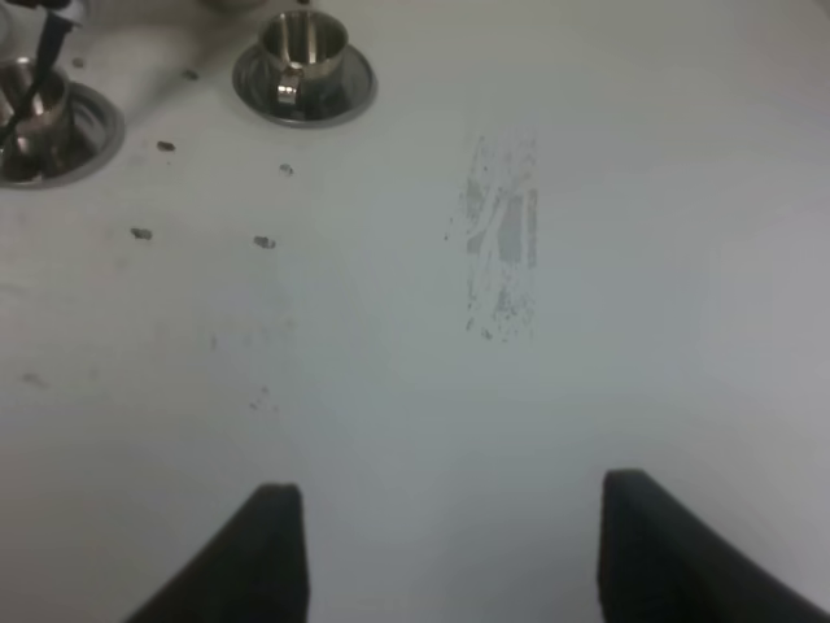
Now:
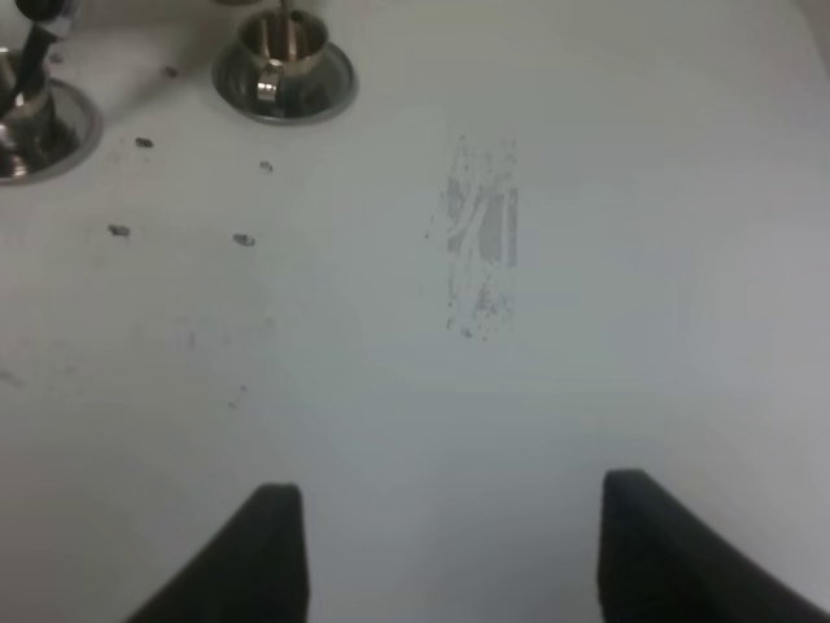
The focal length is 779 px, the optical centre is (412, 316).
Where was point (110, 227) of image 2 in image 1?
[133, 230]
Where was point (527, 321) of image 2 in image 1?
[547, 323]
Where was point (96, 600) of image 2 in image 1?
[119, 601]
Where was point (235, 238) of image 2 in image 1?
[255, 240]
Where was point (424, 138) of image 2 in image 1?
[443, 139]
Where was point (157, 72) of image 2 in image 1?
[176, 74]
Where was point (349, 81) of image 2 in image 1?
[369, 82]
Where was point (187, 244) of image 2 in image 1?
[208, 247]
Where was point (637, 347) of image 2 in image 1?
[659, 349]
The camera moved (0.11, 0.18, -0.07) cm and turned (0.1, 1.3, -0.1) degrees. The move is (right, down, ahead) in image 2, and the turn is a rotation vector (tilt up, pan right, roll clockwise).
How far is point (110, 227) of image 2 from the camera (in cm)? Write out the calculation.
Match in image 1: (133, 230)
Lens distortion: small
With the camera's turn undone = (133, 230) rotated by (-0.1, -1.3, 0.1) degrees = (113, 230)
Parallax in x = 113 - 110 = 3 px, too small to triangulate
Depth by eye: about 47.9 cm
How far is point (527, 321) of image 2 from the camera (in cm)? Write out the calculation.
Match in image 1: (547, 323)
Lens distortion: small
With the camera's turn undone = (547, 323) rotated by (-0.1, -1.3, 0.1) degrees = (529, 325)
Parallax in y = 325 - 321 = 4 px, too small to triangulate
Depth by eye: about 46.5 cm
